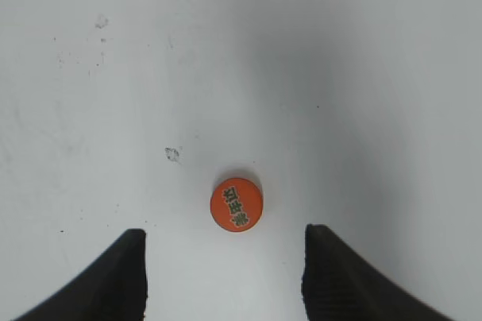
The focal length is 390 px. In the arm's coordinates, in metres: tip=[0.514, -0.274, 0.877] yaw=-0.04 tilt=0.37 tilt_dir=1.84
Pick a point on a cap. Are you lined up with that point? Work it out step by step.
Cap: pixel (236, 202)
Going straight down, the gripper lands at: (241, 214)
Error right in the image: about -0.002 m
Error up in the image: about 0.006 m
Image right, in the arm's axes = (cos(yaw), sin(yaw)) = (cos(-0.04), sin(-0.04)) = (0.999, -0.040)
Image up, in the arm's axes = (-sin(yaw), cos(yaw)) = (0.040, 0.999)
Move = error right * image right + error up * image up = -0.002 * (0.999, -0.040) + 0.006 * (0.040, 0.999) = (-0.002, 0.006) m
New position = tip + move = (0.514, -0.274) + (-0.002, 0.006) = (0.512, -0.268) m
Length of the move = sqrt((-0.002)^2 + 0.006^2) = 0.006 m
Lined up (within 0.02 m)? 0.006 < 0.02, so yes
